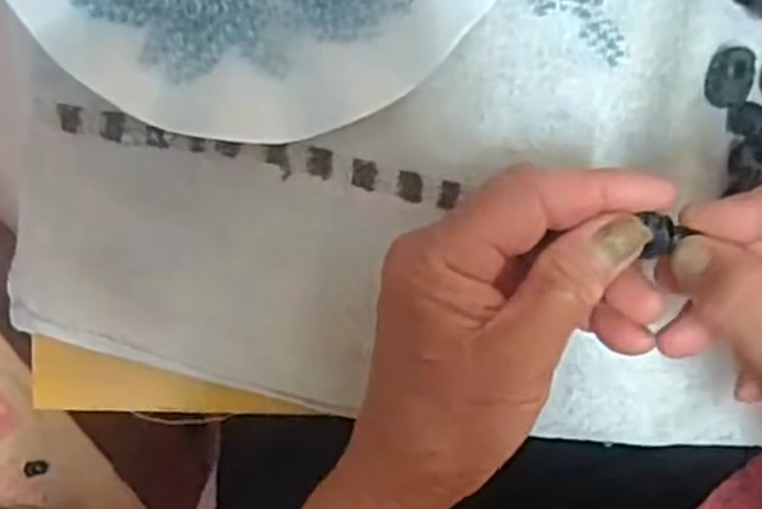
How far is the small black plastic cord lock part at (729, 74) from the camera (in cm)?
33.1
